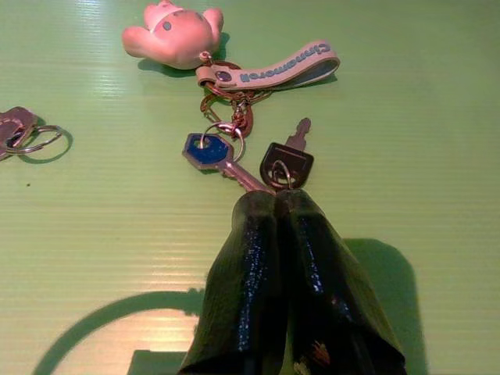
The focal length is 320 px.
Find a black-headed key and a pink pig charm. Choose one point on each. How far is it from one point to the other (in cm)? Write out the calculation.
Black-headed key: at (291, 154), depth ≈ 13.8 cm
Pink pig charm: at (177, 33), depth ≈ 15.0 cm
Offset across the image ≈ 7.9 cm
Depth offset = 15.0 - 13.8 = 1.2 cm
Straight-line distance = √(offset across the image² + depth offset²) = √(7.9² + 1.2²) = 8.0 cm
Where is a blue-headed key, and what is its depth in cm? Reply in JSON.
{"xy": [214, 156], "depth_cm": 13.6}
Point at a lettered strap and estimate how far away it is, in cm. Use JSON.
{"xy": [311, 64], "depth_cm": 15.2}
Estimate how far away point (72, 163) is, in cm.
13.7
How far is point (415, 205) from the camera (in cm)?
13.2
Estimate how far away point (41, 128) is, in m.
0.14
